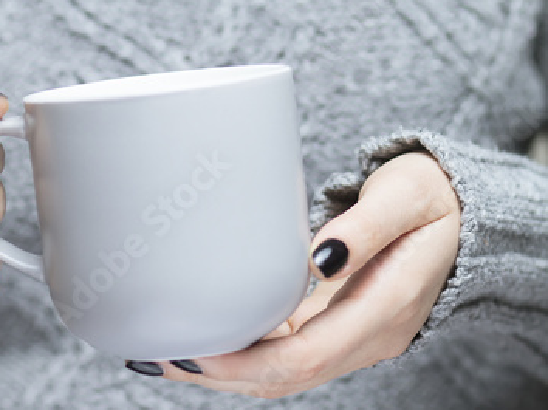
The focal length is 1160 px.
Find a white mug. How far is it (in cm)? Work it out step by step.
Position in the image: (167, 208)
Opposite edges: (34, 93), (282, 319)
Size in pixels = sqrt((282 - 34)^2 + (319 - 93)^2) = 336 px
Real size: about 11.5 cm
Depth = focal length * real size / size in pixels = 1160 * 11.5 / 336 = 39.7 cm
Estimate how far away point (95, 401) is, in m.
0.576
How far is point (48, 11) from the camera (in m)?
0.558
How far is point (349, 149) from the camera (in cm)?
57.6
